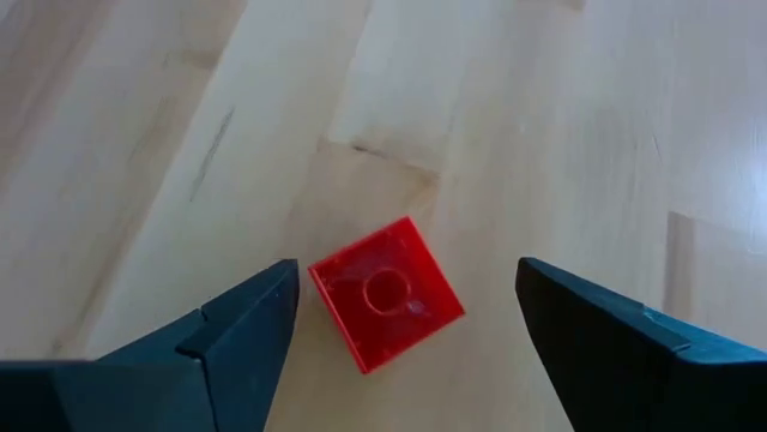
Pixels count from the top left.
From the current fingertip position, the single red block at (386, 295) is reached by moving 9 mm left, 2 mm down and 5 mm back.
